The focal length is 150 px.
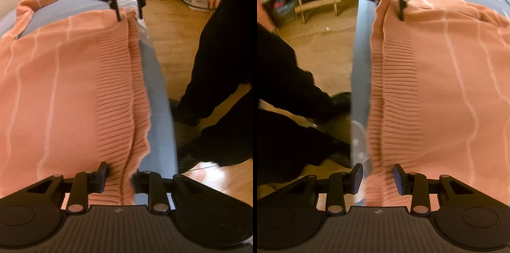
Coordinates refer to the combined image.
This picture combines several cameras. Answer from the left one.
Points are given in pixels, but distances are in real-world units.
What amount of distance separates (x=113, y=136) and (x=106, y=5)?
0.379 m

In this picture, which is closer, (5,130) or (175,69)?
(5,130)

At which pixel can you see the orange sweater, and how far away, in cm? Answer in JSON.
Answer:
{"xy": [46, 101], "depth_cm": 19.1}

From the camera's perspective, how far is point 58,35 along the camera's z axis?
0.257 metres

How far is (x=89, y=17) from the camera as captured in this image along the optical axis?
268 mm

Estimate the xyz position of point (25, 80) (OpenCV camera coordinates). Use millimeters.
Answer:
(-193, -91, 224)

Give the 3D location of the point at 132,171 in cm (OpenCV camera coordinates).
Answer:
(0.6, 4.4, 14.1)

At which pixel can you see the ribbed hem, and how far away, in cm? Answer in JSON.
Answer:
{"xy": [116, 108], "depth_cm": 16.6}

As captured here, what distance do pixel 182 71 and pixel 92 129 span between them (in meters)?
0.815

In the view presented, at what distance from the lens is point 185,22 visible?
0.939 metres

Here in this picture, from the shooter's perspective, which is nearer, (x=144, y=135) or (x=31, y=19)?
(x=144, y=135)

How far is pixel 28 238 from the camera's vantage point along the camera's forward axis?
0.033m

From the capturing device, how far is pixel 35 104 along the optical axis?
193 millimetres

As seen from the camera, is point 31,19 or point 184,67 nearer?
point 31,19

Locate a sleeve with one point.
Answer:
(24,15)

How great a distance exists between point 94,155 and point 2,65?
38.2 centimetres

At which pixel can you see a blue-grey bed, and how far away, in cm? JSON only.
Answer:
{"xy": [161, 108], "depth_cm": 19.4}

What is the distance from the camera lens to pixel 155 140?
0.182m

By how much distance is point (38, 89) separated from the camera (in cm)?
21.5

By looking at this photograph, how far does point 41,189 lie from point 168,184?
3.38 inches

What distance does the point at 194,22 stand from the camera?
935 mm
